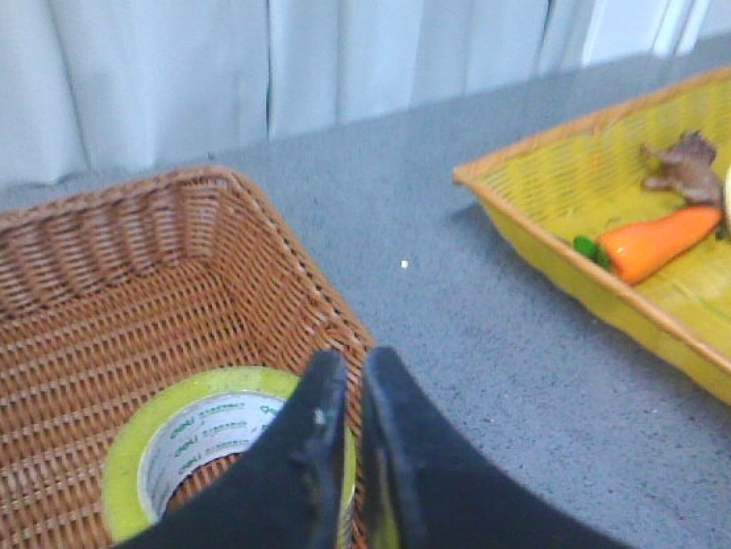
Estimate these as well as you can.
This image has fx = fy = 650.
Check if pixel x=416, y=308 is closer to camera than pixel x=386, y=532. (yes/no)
No

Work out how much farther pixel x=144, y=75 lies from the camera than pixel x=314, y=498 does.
44.3 cm

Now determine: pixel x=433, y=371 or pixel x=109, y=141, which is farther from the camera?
Pixel x=109, y=141

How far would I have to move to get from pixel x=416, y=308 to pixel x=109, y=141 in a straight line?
30.5 cm

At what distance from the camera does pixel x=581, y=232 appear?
52.5 cm

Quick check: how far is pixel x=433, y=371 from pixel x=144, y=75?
32.3 cm

